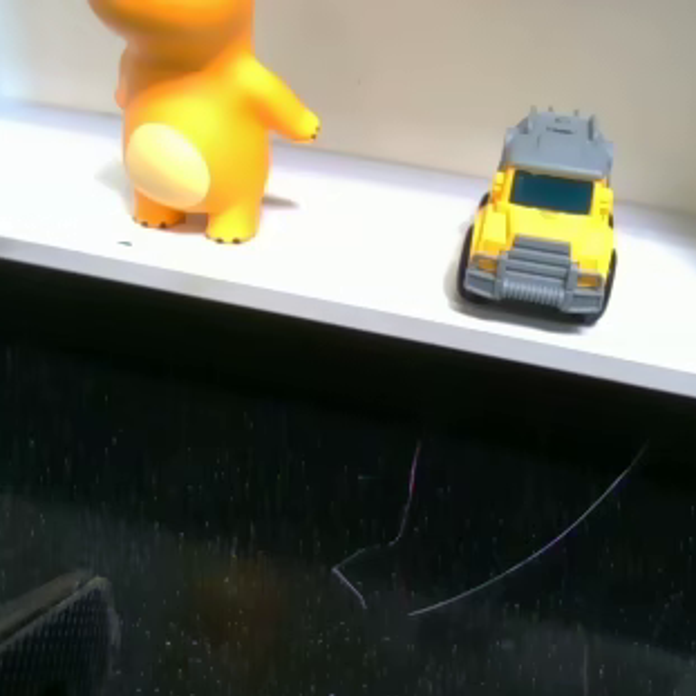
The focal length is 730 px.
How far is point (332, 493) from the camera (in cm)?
34.8
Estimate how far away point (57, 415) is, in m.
0.374
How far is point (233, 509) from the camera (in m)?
0.332
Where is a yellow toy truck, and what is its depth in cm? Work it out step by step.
Position in the image: (540, 256)
Edges: (484, 200), (612, 224)
Apparent span = sqrt((612 - 484)^2 + (224 - 200)^2) = 130 px
Physical span: about 5.2 cm
Depth = focal length * physical span / apparent span = 730 * 5.2 / 130 = 29.2 cm
